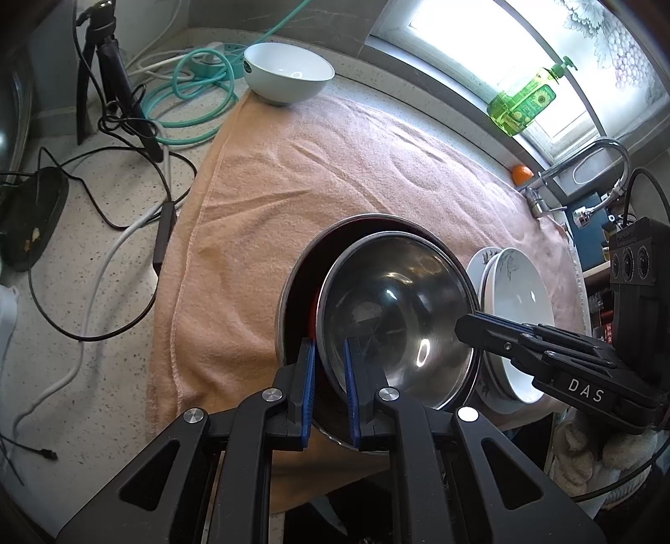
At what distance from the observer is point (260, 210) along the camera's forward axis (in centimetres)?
20.3

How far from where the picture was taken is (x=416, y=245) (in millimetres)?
152

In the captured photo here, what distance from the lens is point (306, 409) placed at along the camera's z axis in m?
0.074

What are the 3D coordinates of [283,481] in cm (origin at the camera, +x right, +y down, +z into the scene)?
(-3.7, 15.9, 15.1)

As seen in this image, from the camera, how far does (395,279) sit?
16.3 cm

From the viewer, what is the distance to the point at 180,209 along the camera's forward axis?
0.210 meters

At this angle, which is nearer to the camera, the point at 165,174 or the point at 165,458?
the point at 165,458

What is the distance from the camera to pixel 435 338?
0.160 meters

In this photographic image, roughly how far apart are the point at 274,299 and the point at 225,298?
0.037 m

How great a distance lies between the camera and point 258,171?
0.212 meters

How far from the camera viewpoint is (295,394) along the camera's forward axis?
0.078 metres

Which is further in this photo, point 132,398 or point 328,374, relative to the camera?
point 132,398

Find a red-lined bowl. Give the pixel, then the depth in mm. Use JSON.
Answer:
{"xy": [299, 288], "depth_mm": 123}

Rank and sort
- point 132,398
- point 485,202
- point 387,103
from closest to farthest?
point 132,398, point 485,202, point 387,103

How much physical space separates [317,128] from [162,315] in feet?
0.808

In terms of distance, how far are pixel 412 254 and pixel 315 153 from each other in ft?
0.522

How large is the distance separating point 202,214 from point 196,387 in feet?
0.424

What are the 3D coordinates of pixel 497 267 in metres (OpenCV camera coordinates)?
(0.187, -0.012, 0.244)
